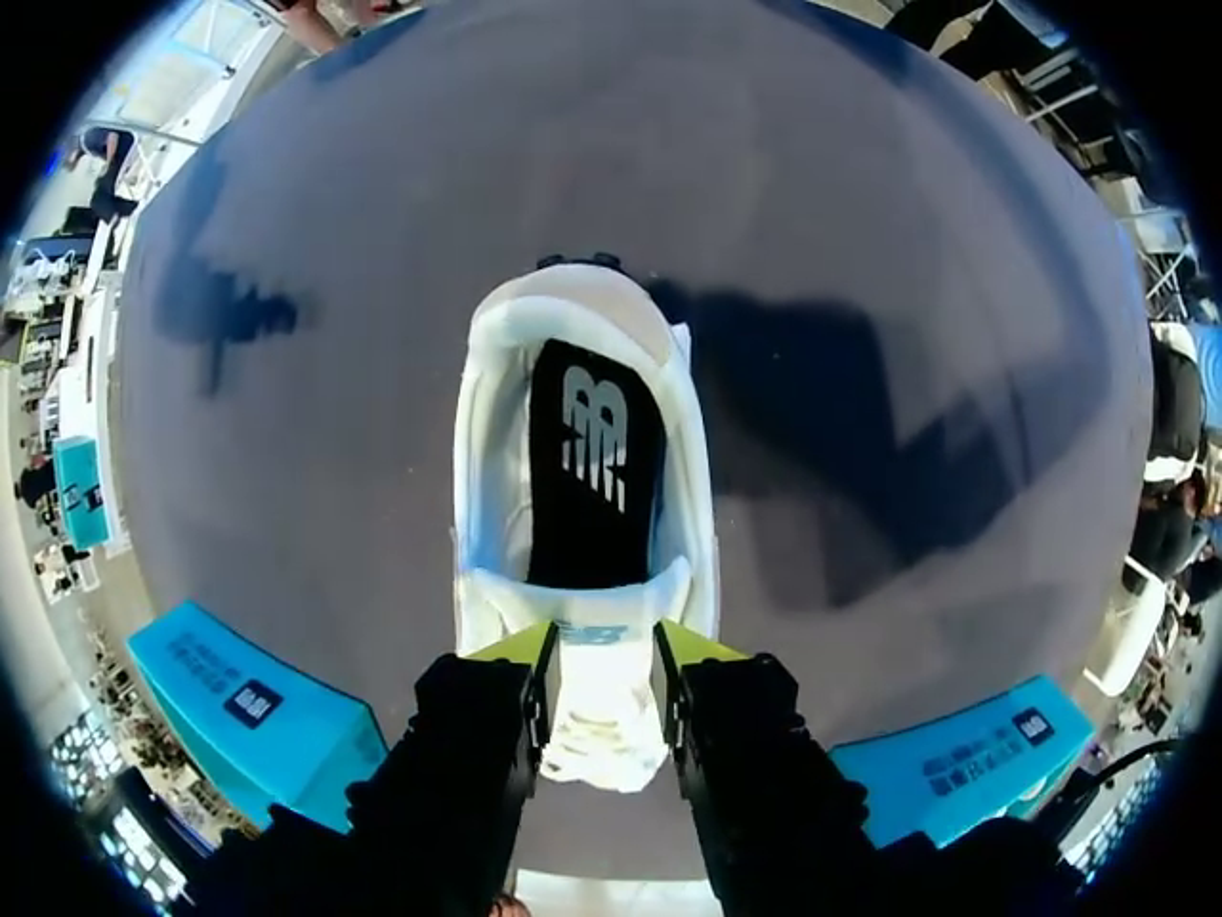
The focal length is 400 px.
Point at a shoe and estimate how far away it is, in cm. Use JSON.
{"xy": [583, 495], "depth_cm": 16.7}
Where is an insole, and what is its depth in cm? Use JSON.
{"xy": [596, 434], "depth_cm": 16.1}
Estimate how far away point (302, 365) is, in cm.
21.7
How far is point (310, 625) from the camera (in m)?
0.263
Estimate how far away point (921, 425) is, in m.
0.192
